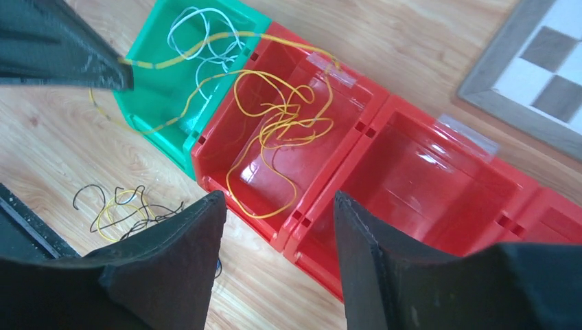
* **the green bin located at (152,103) from gripper fingertips:** 27.1 cm.
